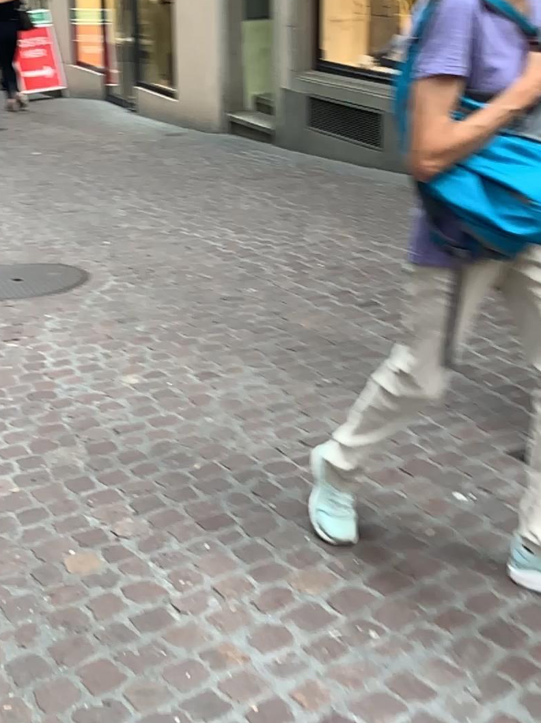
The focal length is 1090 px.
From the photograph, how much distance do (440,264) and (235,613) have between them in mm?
924

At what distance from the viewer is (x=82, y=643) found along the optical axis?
247 centimetres

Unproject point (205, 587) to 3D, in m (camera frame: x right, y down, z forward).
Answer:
(-0.16, 0.54, 2.68)

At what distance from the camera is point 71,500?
10.2 ft

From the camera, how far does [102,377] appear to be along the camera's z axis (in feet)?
13.1

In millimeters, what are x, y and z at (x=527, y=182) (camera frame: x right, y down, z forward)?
(535, -373, 2289)

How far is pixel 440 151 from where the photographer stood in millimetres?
2269

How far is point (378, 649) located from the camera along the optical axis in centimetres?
244

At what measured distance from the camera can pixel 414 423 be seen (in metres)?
3.55

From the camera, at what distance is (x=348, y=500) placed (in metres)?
2.96

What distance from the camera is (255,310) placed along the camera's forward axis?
4.72 m

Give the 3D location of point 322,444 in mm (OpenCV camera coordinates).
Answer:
(142, 224, 3046)

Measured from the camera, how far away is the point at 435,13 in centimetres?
224
